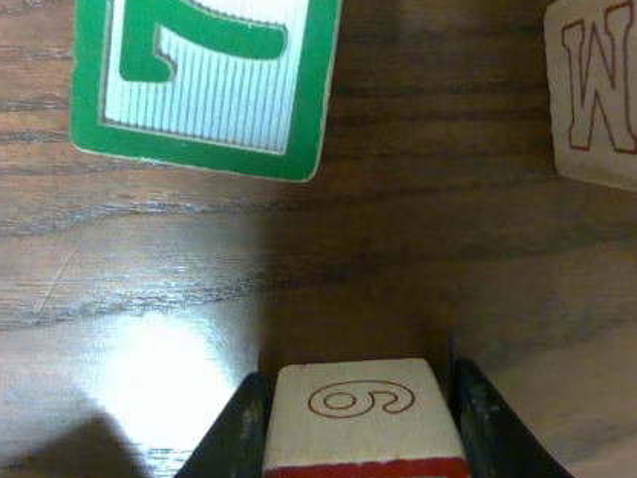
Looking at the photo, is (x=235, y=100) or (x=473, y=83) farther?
(x=473, y=83)

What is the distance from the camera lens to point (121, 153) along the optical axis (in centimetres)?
6.3

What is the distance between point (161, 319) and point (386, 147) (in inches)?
2.18

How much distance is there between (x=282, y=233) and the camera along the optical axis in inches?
3.79

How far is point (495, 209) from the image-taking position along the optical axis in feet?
0.310

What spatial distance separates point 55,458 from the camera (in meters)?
0.107

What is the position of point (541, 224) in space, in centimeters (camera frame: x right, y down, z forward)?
(4.4, -0.3, 9.5)

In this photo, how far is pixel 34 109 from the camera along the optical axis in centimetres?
9.3

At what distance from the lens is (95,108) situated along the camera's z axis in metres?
0.062

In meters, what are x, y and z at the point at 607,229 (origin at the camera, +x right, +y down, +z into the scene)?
(0.057, -0.002, 0.095)

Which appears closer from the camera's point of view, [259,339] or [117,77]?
[117,77]

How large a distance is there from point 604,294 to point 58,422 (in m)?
0.115

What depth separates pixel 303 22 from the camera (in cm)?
6.1

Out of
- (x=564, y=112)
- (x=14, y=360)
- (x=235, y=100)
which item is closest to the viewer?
(x=235, y=100)

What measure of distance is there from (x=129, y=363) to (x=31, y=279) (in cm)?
2.5

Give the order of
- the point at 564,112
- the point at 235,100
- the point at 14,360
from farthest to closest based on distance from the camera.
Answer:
the point at 14,360, the point at 564,112, the point at 235,100

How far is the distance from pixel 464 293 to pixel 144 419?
2.78 inches

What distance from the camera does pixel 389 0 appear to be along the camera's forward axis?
0.087 metres

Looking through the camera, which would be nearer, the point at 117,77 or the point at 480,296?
the point at 117,77

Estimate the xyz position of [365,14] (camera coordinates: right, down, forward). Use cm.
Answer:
(0.8, -4.0, 8.8)

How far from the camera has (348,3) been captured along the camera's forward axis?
0.088 meters

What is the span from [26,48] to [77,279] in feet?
0.142
